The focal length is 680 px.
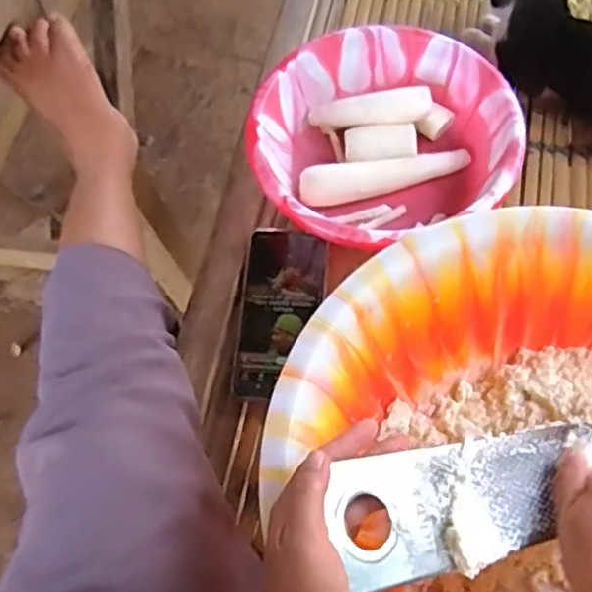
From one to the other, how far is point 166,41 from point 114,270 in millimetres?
1160

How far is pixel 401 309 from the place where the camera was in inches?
20.91

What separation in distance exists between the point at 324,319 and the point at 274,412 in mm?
77

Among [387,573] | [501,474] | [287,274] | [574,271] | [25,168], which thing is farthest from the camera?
[25,168]

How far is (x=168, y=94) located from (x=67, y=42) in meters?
0.87

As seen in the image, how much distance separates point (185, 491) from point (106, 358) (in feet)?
0.44

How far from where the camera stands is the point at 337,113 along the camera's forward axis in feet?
2.33

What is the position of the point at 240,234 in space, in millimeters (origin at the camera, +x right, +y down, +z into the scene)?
(-54, -61, 681)

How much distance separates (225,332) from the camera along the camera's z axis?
25.09 inches

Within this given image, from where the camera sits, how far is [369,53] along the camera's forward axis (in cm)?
70.2

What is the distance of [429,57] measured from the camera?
693 millimetres

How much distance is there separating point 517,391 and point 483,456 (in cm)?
12.4

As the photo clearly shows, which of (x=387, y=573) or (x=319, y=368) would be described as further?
(x=319, y=368)

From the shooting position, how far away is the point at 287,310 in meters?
0.64

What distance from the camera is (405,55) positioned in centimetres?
70.0

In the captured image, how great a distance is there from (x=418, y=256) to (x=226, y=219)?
0.798ft

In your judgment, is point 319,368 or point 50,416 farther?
point 50,416

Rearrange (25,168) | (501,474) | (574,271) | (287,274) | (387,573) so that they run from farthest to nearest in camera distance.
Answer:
(25,168), (287,274), (574,271), (501,474), (387,573)

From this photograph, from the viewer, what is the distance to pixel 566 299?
0.56m

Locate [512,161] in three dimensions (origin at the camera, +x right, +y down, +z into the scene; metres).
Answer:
(0.202, -0.125, 0.610)

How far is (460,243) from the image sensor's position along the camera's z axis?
512 millimetres

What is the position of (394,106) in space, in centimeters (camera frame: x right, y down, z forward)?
(10.3, -19.6, 68.9)

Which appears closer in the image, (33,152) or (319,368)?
(319,368)
